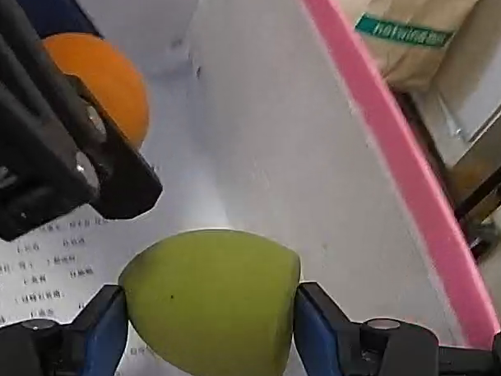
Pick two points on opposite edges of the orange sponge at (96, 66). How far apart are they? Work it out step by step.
Real size ≈ 3.4 cm
Endpoints: (65, 33), (149, 123)
Size in the image = √((149 - 65)² + (123 - 33)²) = 123 px
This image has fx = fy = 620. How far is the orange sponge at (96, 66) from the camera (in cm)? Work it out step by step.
Distance from the camera = focal length · real size / size in the image = 620 · 3.4 / 123 = 17.1 cm
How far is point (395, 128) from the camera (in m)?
0.156
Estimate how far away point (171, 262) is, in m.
0.141
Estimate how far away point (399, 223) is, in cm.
14.9
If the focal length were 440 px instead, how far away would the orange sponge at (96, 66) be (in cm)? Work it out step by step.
Distance from the camera = focal length · real size / size in the image = 440 · 3.4 / 123 = 12.2 cm
